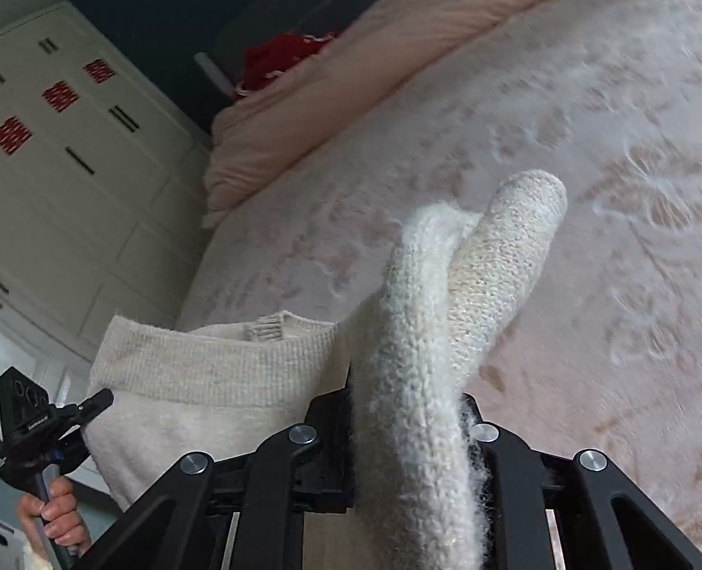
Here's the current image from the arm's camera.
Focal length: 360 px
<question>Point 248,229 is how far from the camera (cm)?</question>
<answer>89.8 centimetres</answer>
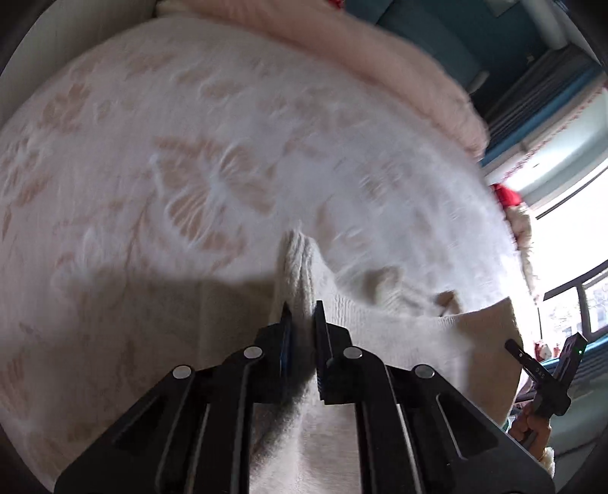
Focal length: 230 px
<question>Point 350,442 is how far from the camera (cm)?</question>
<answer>14.3 centimetres</answer>
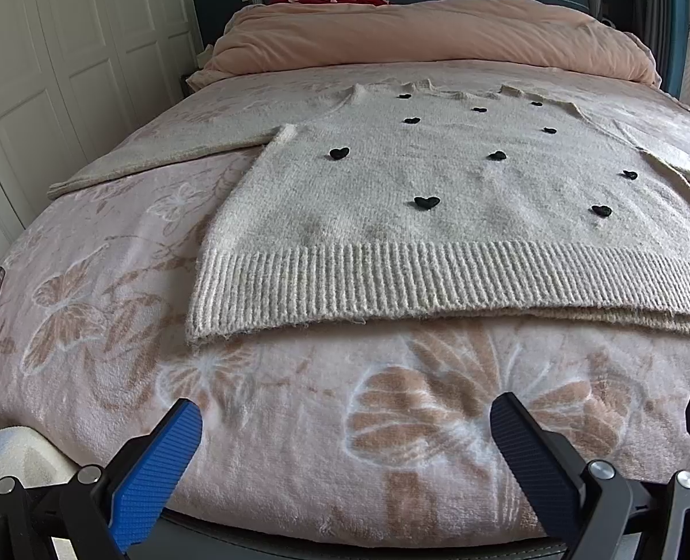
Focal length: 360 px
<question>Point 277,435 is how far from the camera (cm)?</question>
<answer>14.1 centimetres</answer>
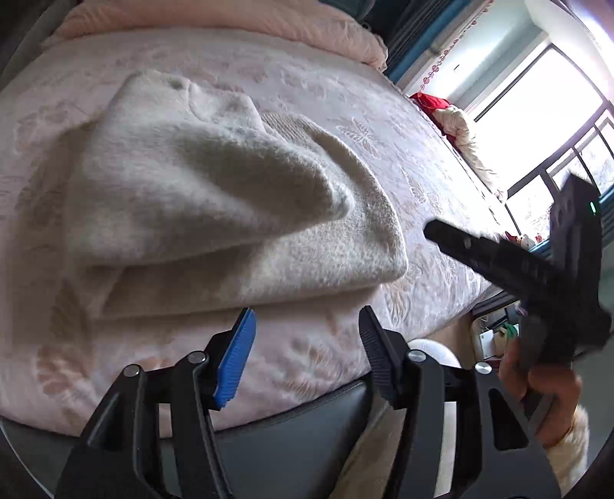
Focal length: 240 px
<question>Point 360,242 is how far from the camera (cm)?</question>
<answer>22.2 centimetres</answer>
